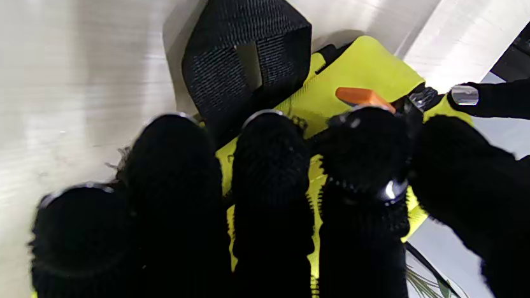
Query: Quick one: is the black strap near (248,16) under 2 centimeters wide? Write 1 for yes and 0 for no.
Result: 0
